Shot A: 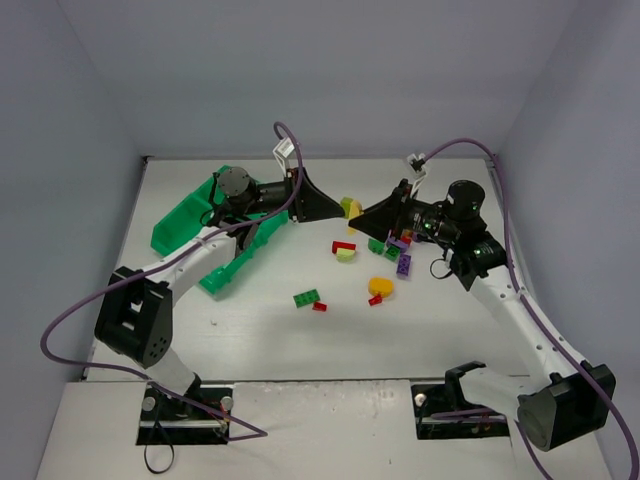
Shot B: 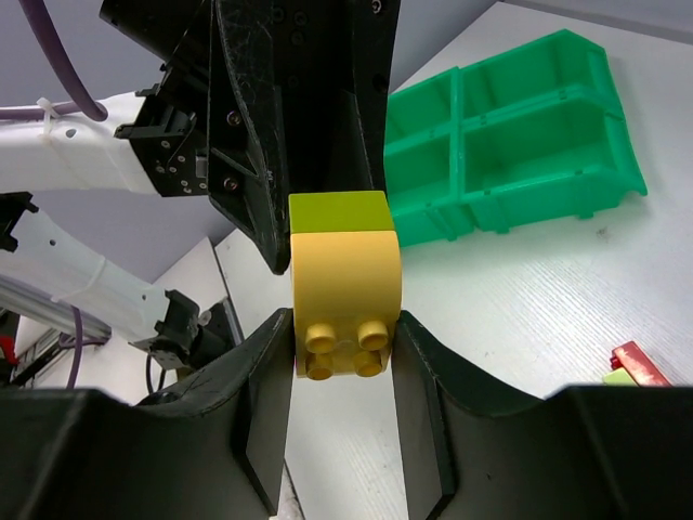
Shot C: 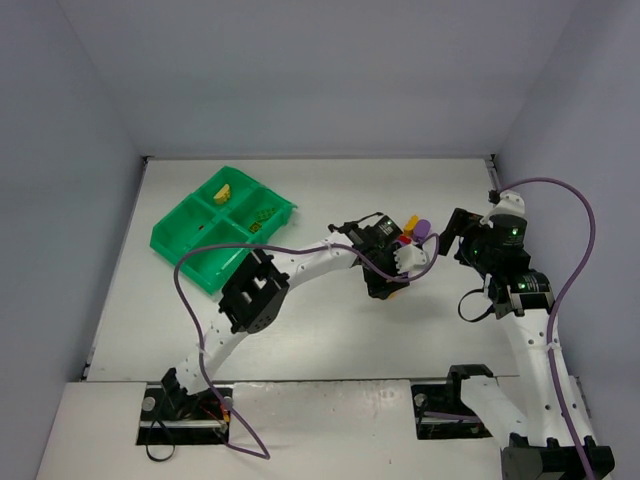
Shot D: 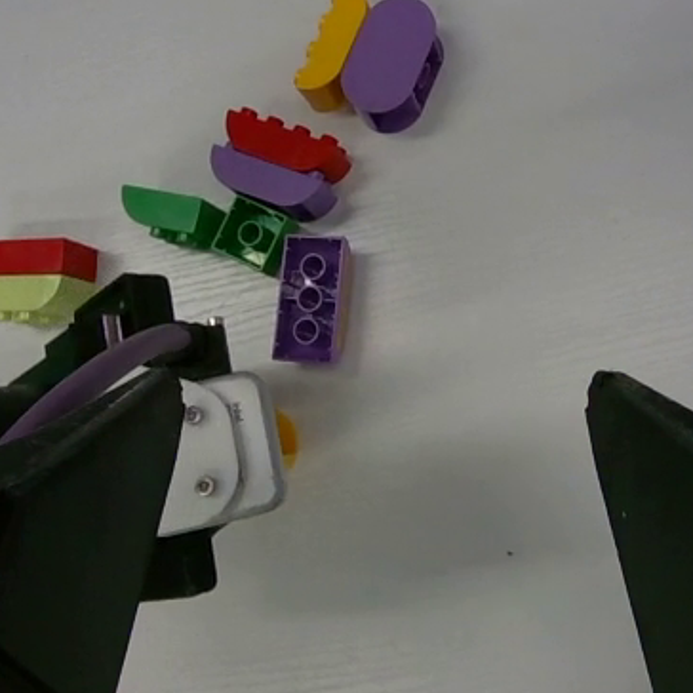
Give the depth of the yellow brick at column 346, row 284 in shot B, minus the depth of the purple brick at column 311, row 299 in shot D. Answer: -10.3 in
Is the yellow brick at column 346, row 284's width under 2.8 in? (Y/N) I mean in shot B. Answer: Y
